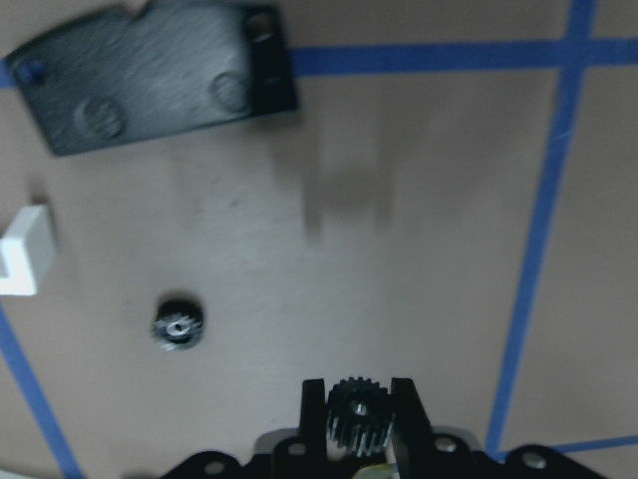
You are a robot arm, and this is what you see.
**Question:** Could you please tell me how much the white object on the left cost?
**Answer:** I'm sorry, but the photo can't tell me its price.

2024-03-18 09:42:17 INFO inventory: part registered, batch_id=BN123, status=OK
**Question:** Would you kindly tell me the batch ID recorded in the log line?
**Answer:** The batch ID recorded is BN123.

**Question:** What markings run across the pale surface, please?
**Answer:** Straight blue lines

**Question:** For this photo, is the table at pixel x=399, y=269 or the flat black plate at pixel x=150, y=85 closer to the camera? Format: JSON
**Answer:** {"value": "flat black plate"}

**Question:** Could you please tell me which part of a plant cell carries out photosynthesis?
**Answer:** The chloroplast

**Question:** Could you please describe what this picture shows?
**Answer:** A black gripper holds a small toothed metallic part above a pale surface marked with blue lines, where a flat dark plate, a white block and a small dark round part are lying.

